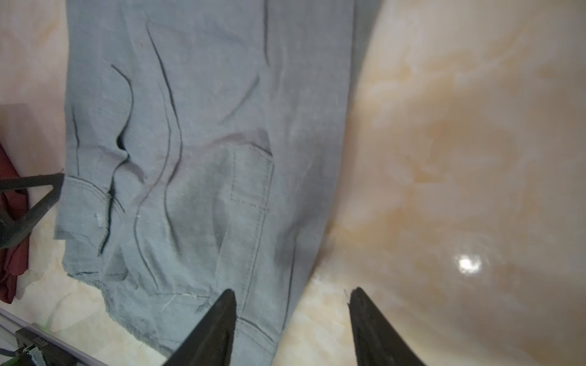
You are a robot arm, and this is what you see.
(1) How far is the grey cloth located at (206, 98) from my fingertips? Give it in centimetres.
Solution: 11.4 centimetres
